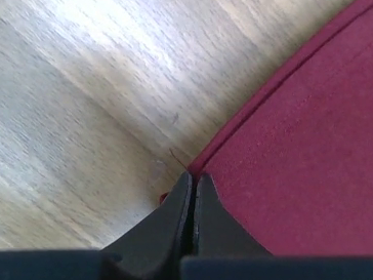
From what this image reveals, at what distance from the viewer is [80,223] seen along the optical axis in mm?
174

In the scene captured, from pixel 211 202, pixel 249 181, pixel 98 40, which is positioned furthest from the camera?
pixel 249 181

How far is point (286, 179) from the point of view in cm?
18.7

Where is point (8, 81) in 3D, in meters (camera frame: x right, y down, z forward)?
(-0.069, -0.023, 0.160)

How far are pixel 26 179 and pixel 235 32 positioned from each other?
0.352 ft

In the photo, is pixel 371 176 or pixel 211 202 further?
pixel 371 176

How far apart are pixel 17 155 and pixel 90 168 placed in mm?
29

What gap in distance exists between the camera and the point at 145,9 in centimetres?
16.6

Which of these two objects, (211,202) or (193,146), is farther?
(193,146)

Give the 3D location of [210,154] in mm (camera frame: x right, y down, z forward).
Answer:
(11, 6, 175)

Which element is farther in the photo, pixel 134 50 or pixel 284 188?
pixel 284 188

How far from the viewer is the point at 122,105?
17.0 cm

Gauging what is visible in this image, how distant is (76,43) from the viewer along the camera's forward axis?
0.533 ft

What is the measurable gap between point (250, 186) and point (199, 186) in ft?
0.204

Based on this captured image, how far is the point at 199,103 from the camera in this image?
0.578ft

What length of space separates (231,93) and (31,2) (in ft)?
0.292

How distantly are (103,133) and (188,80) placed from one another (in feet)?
0.141

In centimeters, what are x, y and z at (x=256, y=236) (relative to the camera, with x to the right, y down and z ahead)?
(3.3, 4.6, 18.9)

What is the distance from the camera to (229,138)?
174 mm

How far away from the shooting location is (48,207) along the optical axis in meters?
0.170

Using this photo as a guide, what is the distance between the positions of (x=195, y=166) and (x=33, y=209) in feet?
0.227

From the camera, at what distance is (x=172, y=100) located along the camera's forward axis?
0.174m

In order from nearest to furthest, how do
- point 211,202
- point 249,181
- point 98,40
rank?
point 211,202
point 98,40
point 249,181
